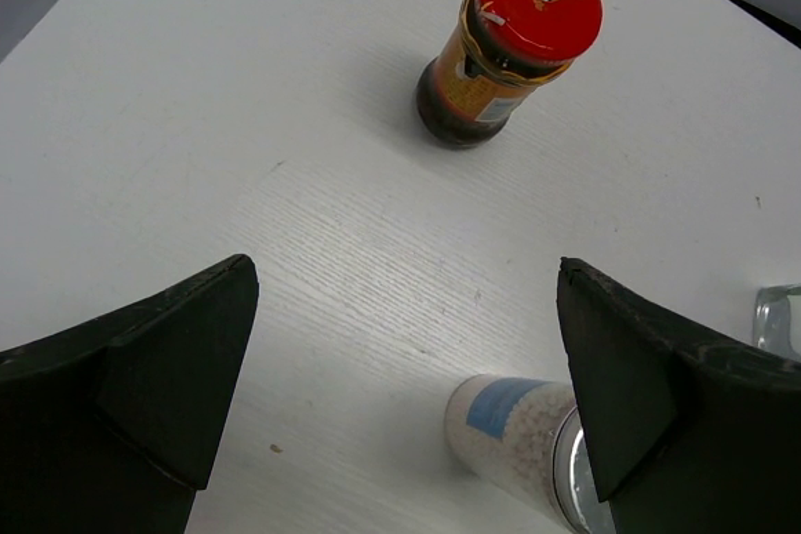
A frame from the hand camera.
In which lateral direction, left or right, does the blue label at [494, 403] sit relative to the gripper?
Right.
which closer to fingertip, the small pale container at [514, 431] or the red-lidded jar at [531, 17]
The small pale container.
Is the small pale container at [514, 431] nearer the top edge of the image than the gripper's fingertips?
No.
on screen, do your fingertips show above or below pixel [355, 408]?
Above.
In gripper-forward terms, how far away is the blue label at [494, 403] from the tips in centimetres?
Around 1.6 centimeters.
